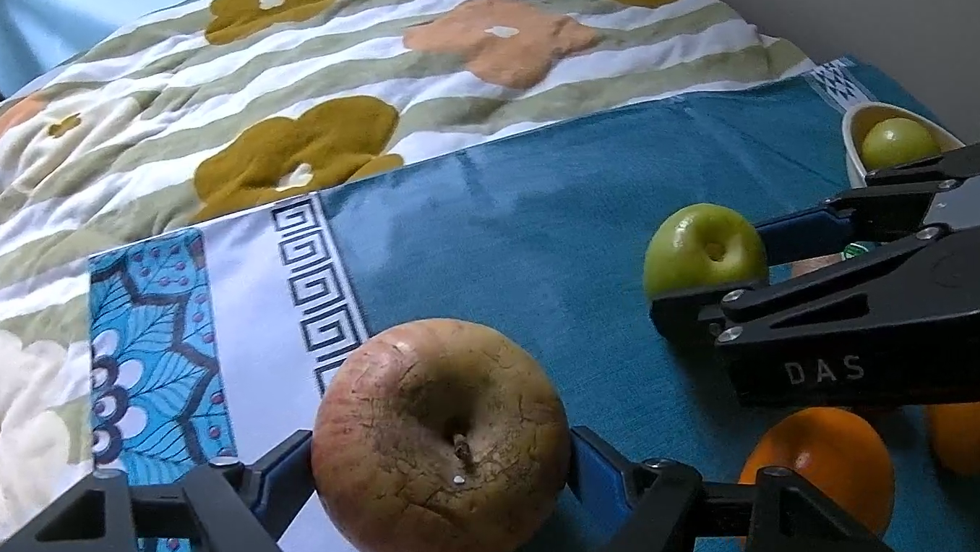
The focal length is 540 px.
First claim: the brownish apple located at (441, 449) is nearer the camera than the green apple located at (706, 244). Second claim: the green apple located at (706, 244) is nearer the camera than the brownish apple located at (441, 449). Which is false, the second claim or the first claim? the second claim
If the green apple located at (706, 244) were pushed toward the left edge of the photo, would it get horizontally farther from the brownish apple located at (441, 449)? no
